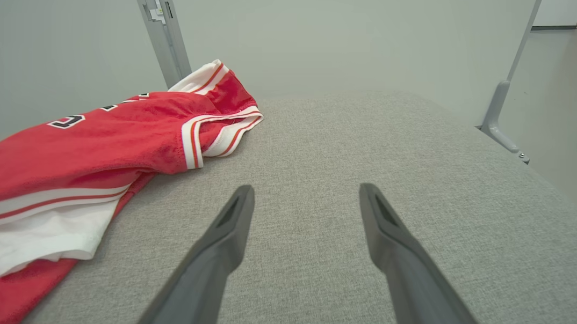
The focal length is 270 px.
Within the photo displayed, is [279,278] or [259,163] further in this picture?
[259,163]

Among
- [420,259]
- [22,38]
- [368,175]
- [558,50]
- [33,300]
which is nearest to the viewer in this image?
[420,259]

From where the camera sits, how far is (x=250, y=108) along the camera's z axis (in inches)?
14.52

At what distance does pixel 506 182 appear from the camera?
258mm

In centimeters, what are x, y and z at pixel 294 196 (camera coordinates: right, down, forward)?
(0.6, 3.3, 24.7)

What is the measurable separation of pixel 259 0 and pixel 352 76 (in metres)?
0.31

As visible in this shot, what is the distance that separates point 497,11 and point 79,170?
980mm

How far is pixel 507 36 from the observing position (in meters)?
0.74

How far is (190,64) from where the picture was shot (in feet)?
2.16

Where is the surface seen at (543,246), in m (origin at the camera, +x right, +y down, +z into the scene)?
(0.203, 0.067, 0.196)

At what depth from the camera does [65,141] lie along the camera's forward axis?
236 millimetres

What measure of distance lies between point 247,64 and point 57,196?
55.1 centimetres

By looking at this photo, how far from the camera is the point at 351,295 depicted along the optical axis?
175 millimetres

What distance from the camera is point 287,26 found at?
2.108ft

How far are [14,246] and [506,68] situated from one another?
113.7cm

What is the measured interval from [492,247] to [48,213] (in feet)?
1.15

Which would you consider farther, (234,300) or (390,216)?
(234,300)

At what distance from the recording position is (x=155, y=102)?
28.9cm

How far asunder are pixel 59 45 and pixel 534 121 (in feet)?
6.97

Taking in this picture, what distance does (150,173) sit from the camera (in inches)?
10.77

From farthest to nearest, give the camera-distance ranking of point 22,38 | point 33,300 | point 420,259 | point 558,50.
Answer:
point 558,50, point 22,38, point 33,300, point 420,259

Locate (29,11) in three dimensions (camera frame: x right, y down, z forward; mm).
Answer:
(-543, -317, 545)

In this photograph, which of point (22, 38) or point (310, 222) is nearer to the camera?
point (310, 222)
